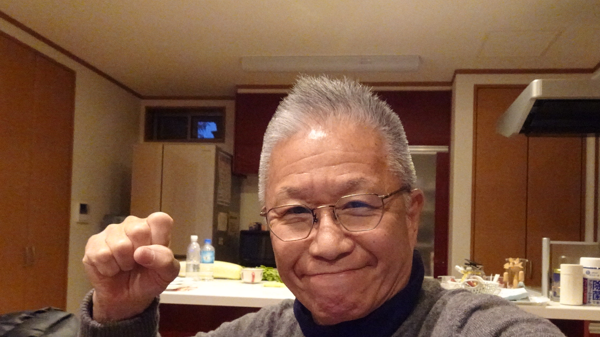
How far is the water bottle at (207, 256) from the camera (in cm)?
235.3
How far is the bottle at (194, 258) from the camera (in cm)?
234.8
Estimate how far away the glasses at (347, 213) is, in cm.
53.9
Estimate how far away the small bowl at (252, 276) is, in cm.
230.3
